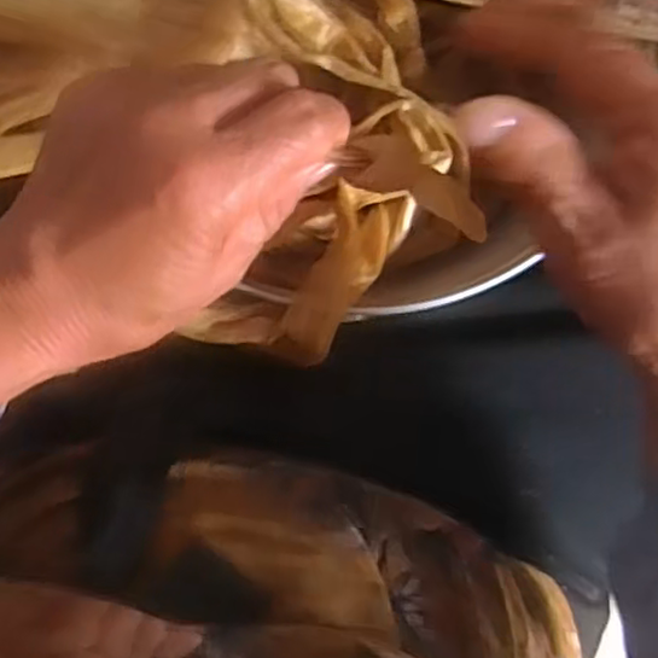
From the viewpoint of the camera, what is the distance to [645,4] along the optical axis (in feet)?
1.174

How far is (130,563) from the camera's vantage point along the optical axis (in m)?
0.278

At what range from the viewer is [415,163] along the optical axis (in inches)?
11.10

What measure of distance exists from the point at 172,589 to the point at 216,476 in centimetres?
5.7

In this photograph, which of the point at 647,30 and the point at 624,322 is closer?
the point at 624,322

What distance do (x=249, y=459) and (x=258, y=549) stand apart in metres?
0.055

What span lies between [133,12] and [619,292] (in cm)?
22.8

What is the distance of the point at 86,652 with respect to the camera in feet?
0.812

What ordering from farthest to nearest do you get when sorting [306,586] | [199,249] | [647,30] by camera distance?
[647,30] → [306,586] → [199,249]

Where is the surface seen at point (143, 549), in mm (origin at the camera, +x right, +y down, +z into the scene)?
(-65, 76, 283)

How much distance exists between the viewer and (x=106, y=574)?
0.894ft

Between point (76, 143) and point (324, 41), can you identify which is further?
point (324, 41)

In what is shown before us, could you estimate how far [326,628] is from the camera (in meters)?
0.280

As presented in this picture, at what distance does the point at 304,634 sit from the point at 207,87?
0.179 meters

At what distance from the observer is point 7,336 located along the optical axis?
0.243m

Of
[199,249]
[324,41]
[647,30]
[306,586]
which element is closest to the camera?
[199,249]

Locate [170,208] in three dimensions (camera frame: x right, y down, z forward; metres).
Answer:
(-0.045, -0.034, 0.224)

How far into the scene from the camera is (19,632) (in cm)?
25.3

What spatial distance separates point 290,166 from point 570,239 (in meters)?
0.087

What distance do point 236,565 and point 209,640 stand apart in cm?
4.1

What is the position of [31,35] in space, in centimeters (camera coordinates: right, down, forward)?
(-12.3, -12.2, 31.8)

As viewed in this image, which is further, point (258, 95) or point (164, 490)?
point (164, 490)

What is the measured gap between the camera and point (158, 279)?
0.780 feet
